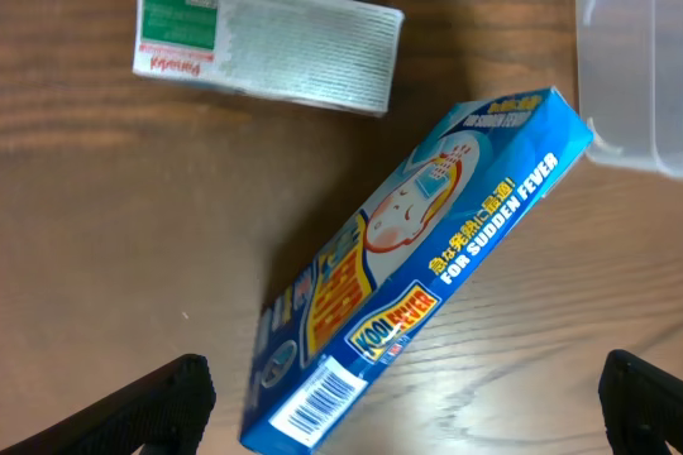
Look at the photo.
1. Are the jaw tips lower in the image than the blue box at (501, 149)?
Yes.
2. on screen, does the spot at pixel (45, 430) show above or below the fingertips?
Below.
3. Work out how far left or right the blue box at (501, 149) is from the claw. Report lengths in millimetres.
Right 38 mm.
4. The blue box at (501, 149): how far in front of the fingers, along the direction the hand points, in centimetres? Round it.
7 cm.
